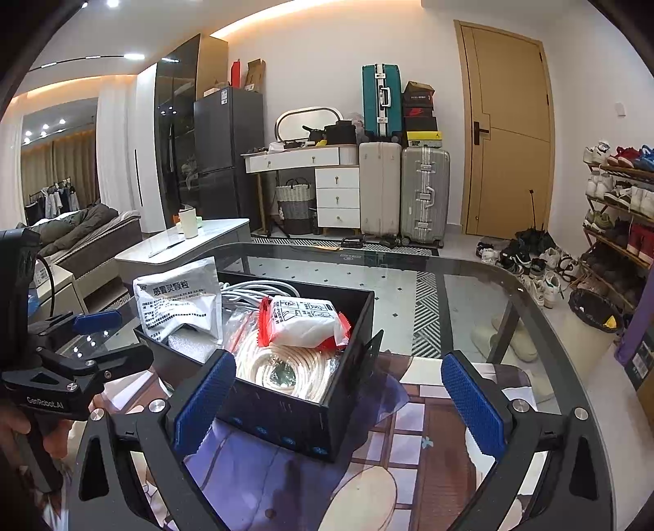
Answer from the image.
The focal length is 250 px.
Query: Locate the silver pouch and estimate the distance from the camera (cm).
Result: (180, 304), 17 centimetres
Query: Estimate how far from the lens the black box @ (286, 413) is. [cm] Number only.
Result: 12
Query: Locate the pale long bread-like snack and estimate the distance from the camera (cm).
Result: pale long bread-like snack not visible
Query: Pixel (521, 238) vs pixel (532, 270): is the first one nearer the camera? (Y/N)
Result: N
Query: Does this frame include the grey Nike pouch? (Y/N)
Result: N
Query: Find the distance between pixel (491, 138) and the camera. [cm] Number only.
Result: 158
